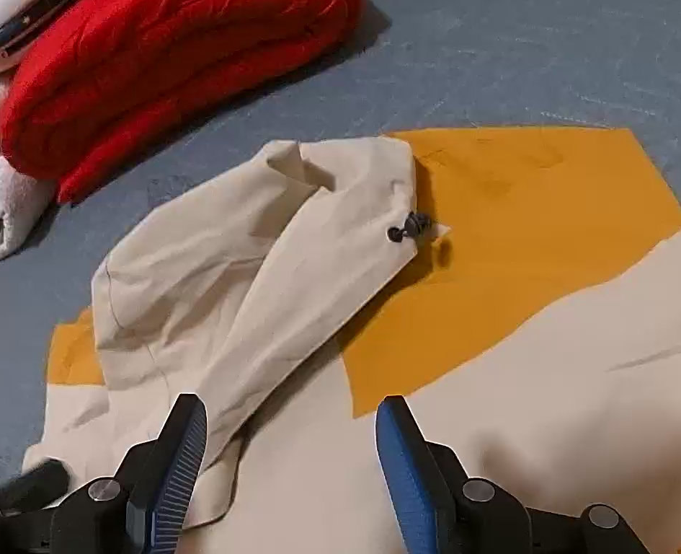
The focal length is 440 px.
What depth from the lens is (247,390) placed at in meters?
0.246

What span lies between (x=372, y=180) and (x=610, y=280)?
15.8 centimetres

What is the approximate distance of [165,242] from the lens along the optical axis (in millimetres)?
273

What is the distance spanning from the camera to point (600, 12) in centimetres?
35.9

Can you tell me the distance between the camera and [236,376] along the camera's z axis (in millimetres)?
247

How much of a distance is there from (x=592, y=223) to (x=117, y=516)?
0.915 ft

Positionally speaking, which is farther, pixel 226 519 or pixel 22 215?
pixel 22 215

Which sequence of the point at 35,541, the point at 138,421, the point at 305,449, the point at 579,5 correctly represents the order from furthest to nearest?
the point at 579,5 > the point at 138,421 > the point at 305,449 > the point at 35,541

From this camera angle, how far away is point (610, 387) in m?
0.194

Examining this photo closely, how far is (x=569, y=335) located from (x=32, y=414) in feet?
1.722

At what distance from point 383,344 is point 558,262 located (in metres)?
0.116

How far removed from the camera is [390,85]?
1.409 feet

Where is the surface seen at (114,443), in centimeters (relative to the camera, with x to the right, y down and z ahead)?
(-17.6, 13.3, 29.9)

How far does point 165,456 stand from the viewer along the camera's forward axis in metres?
0.087

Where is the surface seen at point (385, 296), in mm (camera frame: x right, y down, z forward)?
(28, 12, 275)

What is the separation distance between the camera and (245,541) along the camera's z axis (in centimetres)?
22.6

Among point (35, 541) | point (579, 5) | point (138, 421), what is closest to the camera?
point (35, 541)

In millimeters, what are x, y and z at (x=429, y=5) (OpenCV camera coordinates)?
(127, -352, 494)

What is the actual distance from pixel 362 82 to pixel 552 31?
0.219 meters

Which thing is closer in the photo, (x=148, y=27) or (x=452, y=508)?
(x=452, y=508)

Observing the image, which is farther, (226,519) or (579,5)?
(579,5)

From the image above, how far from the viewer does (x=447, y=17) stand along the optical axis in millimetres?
462

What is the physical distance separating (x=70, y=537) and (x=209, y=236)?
0.741 ft
